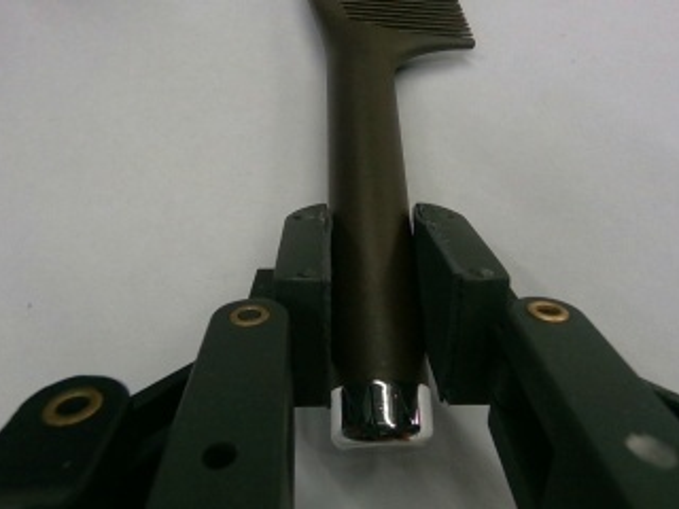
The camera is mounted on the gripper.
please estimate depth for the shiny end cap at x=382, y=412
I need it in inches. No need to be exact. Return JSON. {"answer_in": 3}
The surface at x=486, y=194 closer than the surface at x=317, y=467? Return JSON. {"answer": false}
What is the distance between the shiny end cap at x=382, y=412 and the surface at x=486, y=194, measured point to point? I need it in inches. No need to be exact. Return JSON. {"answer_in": 3}
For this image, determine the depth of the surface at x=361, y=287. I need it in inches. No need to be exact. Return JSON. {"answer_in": 3}
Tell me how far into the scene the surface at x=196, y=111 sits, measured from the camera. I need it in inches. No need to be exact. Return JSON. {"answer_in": 5}
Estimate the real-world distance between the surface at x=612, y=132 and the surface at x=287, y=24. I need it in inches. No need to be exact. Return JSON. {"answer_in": 4}
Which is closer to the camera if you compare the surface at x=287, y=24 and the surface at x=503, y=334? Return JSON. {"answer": "surface at x=503, y=334"}
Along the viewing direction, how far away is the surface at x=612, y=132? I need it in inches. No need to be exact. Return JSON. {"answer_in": 5}
